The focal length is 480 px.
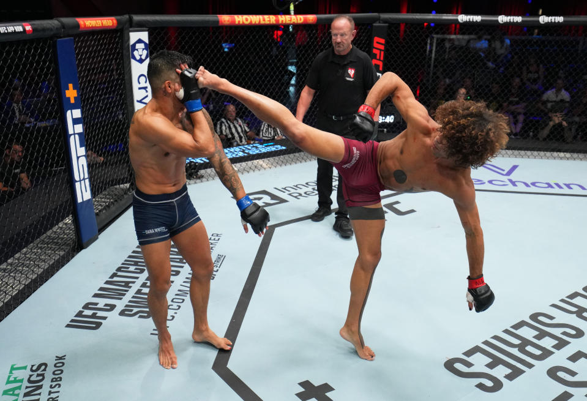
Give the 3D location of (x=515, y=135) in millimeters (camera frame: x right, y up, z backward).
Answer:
(3017, 883, -6578)

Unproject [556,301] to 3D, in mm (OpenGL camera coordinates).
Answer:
(1597, -614, -2938)

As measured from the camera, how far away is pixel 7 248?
136 inches

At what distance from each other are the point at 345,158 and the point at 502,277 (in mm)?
1684

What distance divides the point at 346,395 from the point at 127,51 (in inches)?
126

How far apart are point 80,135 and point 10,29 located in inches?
35.5

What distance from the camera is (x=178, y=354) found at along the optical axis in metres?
2.45

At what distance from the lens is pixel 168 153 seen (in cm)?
212

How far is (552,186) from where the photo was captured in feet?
16.0

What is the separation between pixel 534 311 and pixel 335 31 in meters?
2.34

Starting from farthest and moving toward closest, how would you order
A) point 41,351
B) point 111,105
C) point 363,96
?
point 111,105
point 363,96
point 41,351

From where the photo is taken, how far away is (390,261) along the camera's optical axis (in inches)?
134

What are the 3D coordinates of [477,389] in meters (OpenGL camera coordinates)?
(0.85, -0.88, -2.24)

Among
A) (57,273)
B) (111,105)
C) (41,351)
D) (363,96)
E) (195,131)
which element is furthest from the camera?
(111,105)

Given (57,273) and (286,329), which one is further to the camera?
(57,273)

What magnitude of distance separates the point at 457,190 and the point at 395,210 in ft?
7.33

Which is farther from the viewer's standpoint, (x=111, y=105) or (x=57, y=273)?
(x=111, y=105)

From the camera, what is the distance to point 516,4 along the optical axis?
432 inches

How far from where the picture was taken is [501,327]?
106 inches

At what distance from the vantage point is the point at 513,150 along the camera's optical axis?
6.07 meters

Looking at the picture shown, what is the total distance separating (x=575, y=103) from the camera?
6578mm

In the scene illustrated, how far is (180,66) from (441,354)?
188cm

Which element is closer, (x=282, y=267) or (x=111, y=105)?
(x=282, y=267)
